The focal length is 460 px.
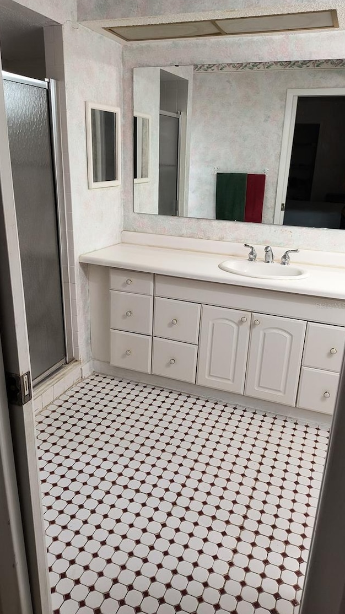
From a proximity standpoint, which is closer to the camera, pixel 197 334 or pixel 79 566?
pixel 79 566

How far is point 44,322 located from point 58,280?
0.91 feet

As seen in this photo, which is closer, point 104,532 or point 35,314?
point 104,532

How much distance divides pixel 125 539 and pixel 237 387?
1.15 m

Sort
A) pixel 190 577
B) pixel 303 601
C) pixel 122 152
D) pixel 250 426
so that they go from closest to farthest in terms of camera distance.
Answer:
pixel 303 601 < pixel 190 577 < pixel 250 426 < pixel 122 152

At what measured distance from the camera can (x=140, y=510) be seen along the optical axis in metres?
2.00

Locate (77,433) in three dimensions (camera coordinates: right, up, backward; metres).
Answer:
(-0.52, -0.69, -2.51)

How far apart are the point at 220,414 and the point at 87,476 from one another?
0.90m

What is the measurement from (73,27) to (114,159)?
2.62 ft

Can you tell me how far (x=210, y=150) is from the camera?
9.50 ft

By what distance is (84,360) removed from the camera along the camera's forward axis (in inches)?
121

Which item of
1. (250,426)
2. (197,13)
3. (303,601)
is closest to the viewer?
(303,601)

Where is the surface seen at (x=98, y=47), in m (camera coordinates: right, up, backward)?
(-0.44, 1.53, -2.71)

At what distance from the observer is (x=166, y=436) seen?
8.25ft

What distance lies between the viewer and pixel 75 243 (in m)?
2.78

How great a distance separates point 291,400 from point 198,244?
116 centimetres

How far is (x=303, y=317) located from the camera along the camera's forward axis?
2.46 meters

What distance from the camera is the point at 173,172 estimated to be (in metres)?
3.01

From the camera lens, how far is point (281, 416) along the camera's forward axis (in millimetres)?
2765

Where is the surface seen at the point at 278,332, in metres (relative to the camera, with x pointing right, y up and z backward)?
(0.58, -0.14, -2.54)

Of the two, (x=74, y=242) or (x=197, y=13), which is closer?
(x=197, y=13)

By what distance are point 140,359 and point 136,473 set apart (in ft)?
2.83

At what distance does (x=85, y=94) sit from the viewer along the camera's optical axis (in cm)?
267
